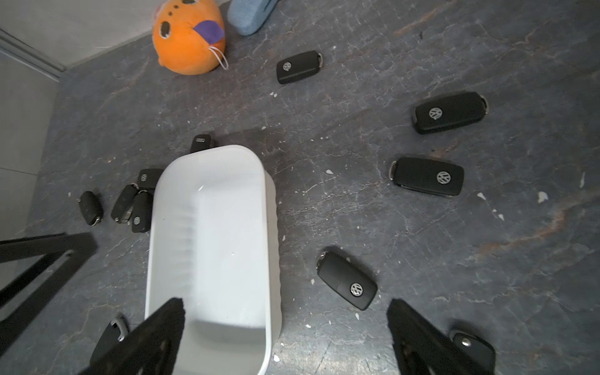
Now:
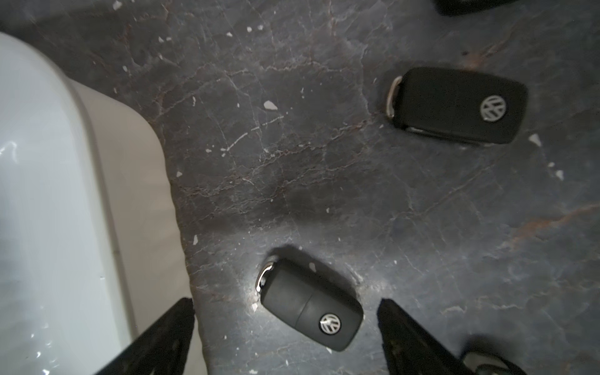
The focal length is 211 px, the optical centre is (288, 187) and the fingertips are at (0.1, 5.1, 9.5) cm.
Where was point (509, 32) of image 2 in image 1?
[456, 141]
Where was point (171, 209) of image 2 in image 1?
[276, 218]
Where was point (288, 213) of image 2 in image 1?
[335, 227]
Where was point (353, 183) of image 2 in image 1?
[373, 213]
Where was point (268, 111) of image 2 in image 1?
[328, 174]
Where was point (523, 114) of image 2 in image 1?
[462, 181]
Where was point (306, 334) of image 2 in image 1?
[342, 295]
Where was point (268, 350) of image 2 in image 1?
[318, 312]
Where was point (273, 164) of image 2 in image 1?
[329, 201]
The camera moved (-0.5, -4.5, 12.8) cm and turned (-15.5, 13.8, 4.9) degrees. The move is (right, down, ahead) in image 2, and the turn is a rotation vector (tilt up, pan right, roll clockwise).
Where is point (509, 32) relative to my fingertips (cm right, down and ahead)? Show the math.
In image 1: (456, 141)
Lens distortion: small
With the camera's turn undone = (456, 141) rotated by (15.5, -13.8, -4.9) degrees = (391, 76)
Parallax in x = 391 − 509 = -118 px
Pixels from centre = 391 − 288 = 103 px
Depth = (focal length × move right − pixels from centre × move ahead) ÷ parallax = (211 × (-0.5) − 103 × 12.8) ÷ (-118) = (-105.5 − 1318.4) ÷ (-118) = -1423.9 ÷ (-118) = 12.1 cm
Right of the camera ≈ 12.7 cm
Down from the camera ≈ -8.3 cm
Offset = (right, down, depth) − fingertips = (12.7, -8.3, 12.1) − (0.1, 5.1, 9.5) = (12.6, -13.4, 2.6) cm
Would the fingertips close on that exact spot? no
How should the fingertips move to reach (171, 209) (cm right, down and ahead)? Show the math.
In image 1: (276, 218)
Lens distortion: small
With the camera's turn undone = (276, 218) rotated by (15.5, -13.8, -4.9) degrees = (224, 164)
Parallax in x = 224 − 171 = 53 px
Pixels from centre = 224 − 288 = -64 px
Depth = (focal length × move right − pixels from centre × move ahead) ÷ parallax = (211 × (-0.5) − (-64) × 12.8) ÷ 53 = (-105.5 − (-819.2)) ÷ 53 = 713.7 ÷ 53 = 13.5 cm
Right of the camera = (x − centre x) × depth ÷ focal length = (171 − 288) × 13.5 ÷ 211 = -7.5 cm
Down from the camera = (y − centre y) × depth ÷ focal length = (209 − 187) × 13.5 ÷ 211 = 1.4 cm
Offset = (right, down, depth) − fingertips = (-7.5, 1.4, 13.5) − (0.1, 5.1, 9.5) = (-7.6, -3.7, 4.0) cm
Would the fingertips close on that exact spot? no
